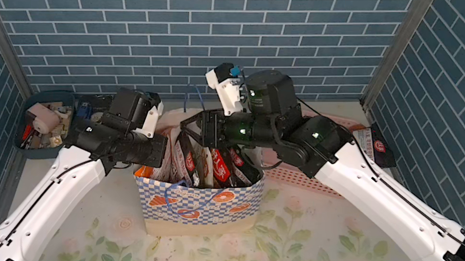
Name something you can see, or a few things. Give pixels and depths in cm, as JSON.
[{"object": "teal stationery tray", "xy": [48, 116], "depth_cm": 110.8}]
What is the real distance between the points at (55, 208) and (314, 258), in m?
0.69
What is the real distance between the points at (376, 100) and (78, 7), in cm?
103.7
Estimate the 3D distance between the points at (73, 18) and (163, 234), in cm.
66.6
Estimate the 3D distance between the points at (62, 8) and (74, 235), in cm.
62.9
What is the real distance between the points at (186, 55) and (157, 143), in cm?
51.7
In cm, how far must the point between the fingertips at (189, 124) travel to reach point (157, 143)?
7.3
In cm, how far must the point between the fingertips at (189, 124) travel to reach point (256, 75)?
19.1
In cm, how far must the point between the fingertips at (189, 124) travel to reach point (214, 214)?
22.6
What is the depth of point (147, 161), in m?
0.70
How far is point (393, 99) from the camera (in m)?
1.14
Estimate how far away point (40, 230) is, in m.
0.45
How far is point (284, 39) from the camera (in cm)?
107.7
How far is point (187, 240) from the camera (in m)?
0.92
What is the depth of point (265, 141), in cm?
57.0
